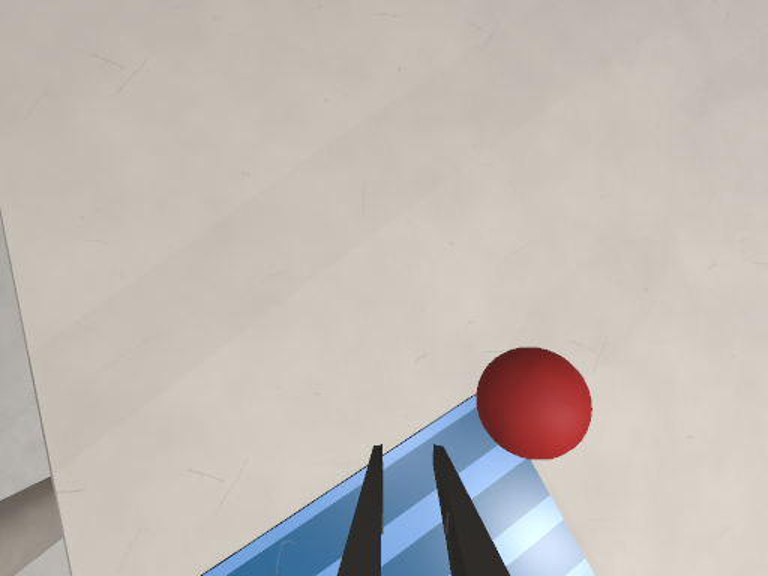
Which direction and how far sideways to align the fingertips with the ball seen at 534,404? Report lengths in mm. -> Right by 75mm
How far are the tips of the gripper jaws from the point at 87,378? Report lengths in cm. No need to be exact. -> 21cm
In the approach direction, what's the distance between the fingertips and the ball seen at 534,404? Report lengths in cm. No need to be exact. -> 8cm
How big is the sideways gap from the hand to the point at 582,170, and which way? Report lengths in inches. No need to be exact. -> Right by 6in
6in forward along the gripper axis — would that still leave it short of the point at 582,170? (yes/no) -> Yes
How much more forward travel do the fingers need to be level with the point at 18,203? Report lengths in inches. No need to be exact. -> 6in
